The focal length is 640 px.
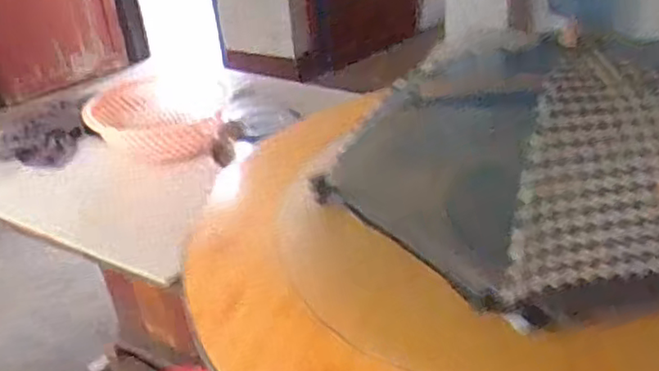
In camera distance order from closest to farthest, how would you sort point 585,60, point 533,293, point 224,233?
1. point 533,293
2. point 585,60
3. point 224,233

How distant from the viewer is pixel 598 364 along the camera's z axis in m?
0.68

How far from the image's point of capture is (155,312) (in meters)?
1.72

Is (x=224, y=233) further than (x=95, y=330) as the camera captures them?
No

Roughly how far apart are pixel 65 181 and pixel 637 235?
1211 mm

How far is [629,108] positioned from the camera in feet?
2.61

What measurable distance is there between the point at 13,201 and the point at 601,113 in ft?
4.10

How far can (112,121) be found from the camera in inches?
59.15

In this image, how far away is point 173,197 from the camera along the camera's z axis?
4.871 ft

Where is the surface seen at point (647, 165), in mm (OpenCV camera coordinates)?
(383, -25, 769)

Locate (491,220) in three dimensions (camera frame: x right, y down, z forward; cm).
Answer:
(29.9, 6.5, 118.4)

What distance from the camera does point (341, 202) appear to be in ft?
3.28

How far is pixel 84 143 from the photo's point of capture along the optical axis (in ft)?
5.01

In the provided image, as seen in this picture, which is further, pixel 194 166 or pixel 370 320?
pixel 194 166

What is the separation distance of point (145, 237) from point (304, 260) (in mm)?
736

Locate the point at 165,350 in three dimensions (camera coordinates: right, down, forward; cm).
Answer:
(-43.1, 43.4, 170.2)

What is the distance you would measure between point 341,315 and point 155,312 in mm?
1033

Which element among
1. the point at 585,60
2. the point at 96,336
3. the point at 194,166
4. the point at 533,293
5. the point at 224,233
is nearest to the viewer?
the point at 533,293

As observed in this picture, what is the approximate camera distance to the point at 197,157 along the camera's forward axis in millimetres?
1474

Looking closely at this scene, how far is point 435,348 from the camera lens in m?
0.77

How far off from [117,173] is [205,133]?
0.720 feet

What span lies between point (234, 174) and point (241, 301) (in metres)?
0.54

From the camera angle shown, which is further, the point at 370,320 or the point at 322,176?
the point at 322,176
